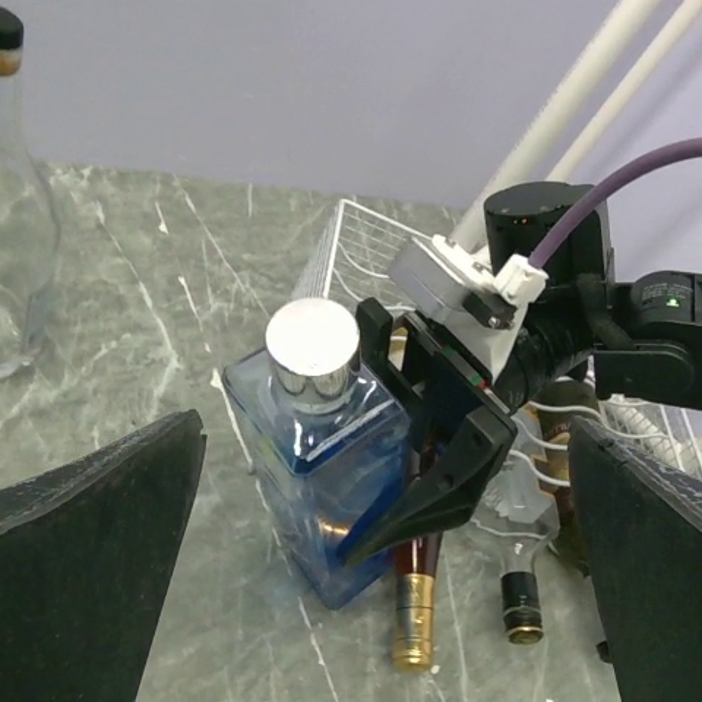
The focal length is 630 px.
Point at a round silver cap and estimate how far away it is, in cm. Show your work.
Location: (313, 329)
Edges: (312, 299), (312, 413)
Span in pixels = 413 - 299 = 114 px
True span ≈ 4.2 cm
Depth = focal length · true span / span in pixels = 630 · 4.2 / 114 = 23.2 cm
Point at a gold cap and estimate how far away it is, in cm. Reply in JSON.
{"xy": [413, 614], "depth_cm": 45.3}
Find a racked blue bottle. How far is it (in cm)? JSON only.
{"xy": [322, 417], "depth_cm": 24.1}
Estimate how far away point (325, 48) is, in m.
0.68
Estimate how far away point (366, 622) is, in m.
0.48
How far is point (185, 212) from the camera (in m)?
0.67
